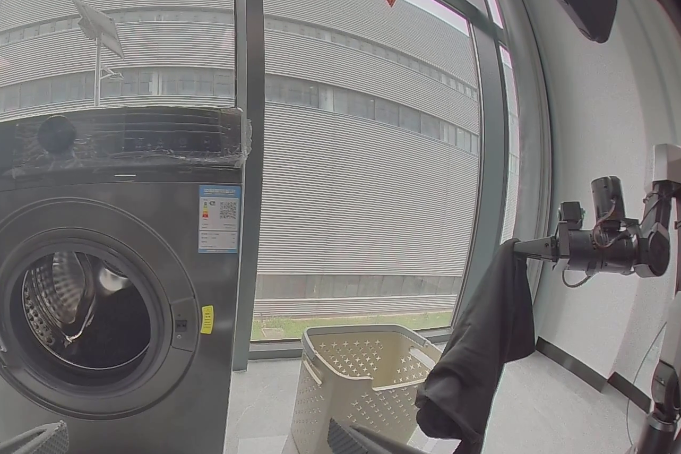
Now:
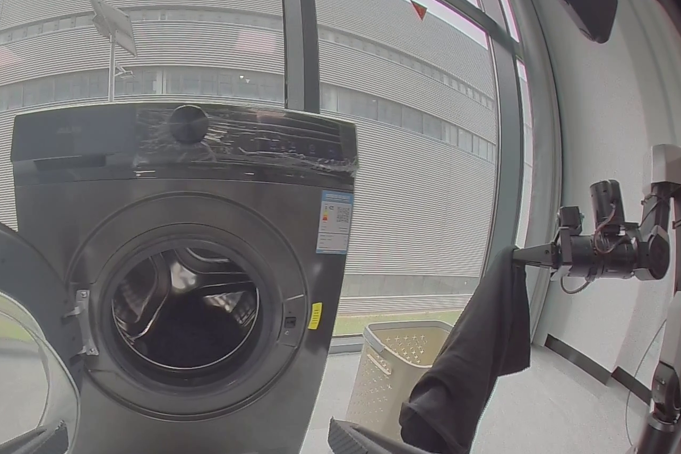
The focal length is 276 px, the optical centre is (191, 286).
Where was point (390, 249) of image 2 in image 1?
[356, 248]
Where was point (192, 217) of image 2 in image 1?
[69, 222]
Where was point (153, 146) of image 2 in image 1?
[26, 158]
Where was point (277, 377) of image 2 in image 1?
[178, 382]
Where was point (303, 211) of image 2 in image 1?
[181, 209]
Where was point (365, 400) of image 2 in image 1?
[305, 409]
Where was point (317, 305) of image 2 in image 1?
[207, 308]
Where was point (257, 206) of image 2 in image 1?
[129, 207]
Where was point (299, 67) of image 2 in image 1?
[244, 61]
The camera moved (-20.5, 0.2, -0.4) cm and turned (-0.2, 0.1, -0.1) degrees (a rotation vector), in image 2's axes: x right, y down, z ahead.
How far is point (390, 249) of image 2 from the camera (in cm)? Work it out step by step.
Match in image 1: (356, 248)
Lens distortion: too large to triangulate
Depth ~ 115.1 cm
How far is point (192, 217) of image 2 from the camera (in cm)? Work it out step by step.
Match in image 1: (69, 222)
Lens distortion: too large to triangulate
Depth ~ 43.5 cm
